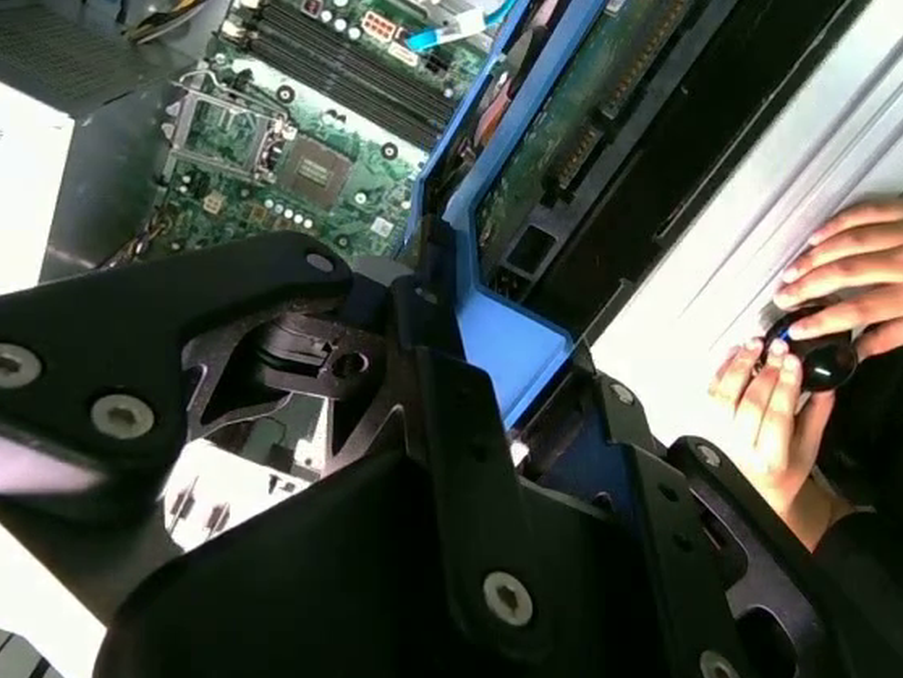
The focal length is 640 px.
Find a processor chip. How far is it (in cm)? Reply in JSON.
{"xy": [314, 175], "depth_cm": 43.4}
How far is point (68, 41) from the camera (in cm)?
34.2
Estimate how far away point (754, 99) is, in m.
0.115
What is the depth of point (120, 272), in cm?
8.4
